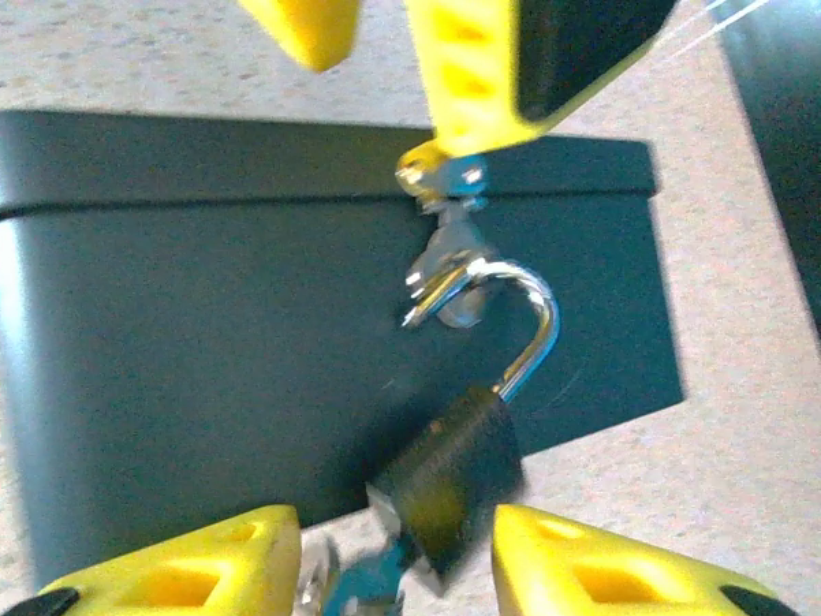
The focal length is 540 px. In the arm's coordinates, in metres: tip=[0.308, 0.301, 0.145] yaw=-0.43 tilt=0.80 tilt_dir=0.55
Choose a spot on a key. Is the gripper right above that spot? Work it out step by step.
Key: pixel (355, 603)
Where the gripper would land: (393, 531)
Error right in the image ≈ -0.005 m
Error up in the image ≈ -0.012 m
Image right, in the arm's axes = (cos(yaw), sin(yaw)) = (cos(-0.43), sin(-0.43)) = (0.909, -0.417)
Image up, in the arm's axes = (-sin(yaw), cos(yaw)) = (0.417, 0.909)
Move = error right × image right + error up × image up = -0.005 × (0.909, -0.417) + (-0.012) × (0.417, 0.909) = (-0.010, -0.009) m
Goal = tip + move = (0.308, 0.301) + (-0.010, -0.009) = (0.298, 0.292) m
Distance to move = √((-0.010)² + (-0.009)²) = 0.013 m
Lined up (within 0.02 m)? 0.013 < 0.02, so yes
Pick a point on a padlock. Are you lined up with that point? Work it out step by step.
Padlock: pixel (451, 471)
Where the gripper would land: (393, 531)
Error right in the image ≈ 0.010 m
Error up in the image ≈ 0.010 m
Image right, in the arm's axes = (cos(yaw), sin(yaw)) = (cos(-0.43), sin(-0.43)) = (0.909, -0.417)
Image up, in the arm's axes = (-sin(yaw), cos(yaw)) = (0.417, 0.909)
Move = error right × image right + error up × image up = 0.010 × (0.909, -0.417) + 0.010 × (0.417, 0.909) = (0.013, 0.005) m
Goal = tip + move = (0.308, 0.301) + (0.013, 0.005) = (0.321, 0.306) m
Distance to move = √(0.013² + 0.005²) = 0.014 m
Lined up (within 0.02 m)? 0.014 < 0.02, so yes
